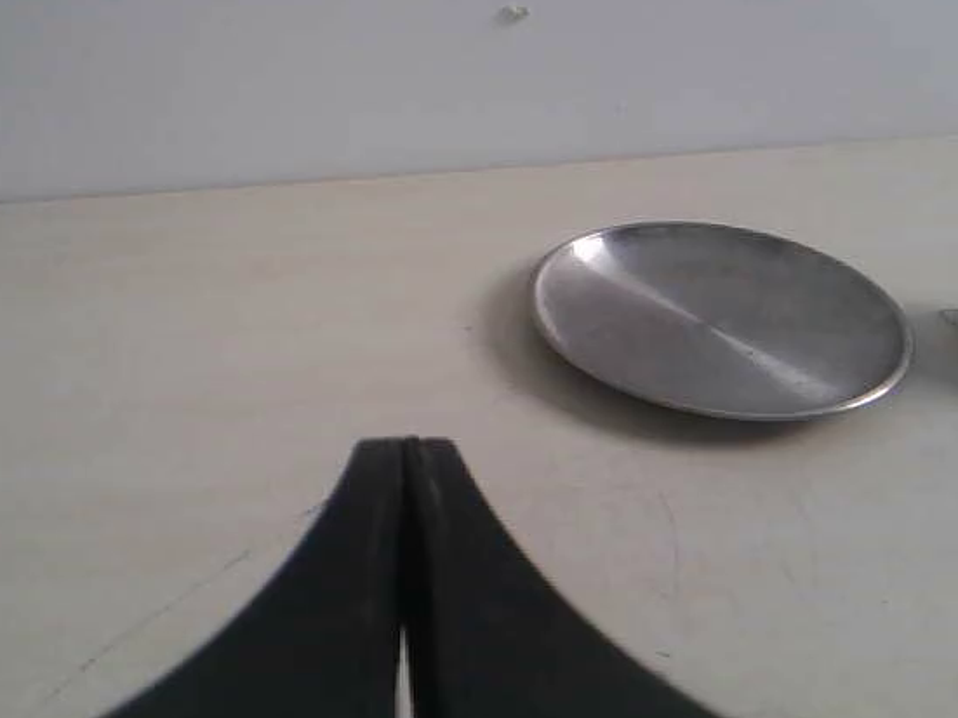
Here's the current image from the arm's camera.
I need to move sideways to line up with the plate at pixel [877, 381], and the move is 0.233 m to the right.
The plate at pixel [877, 381] lies ahead of the gripper tips, along the gripper axis, by 0.281 m.
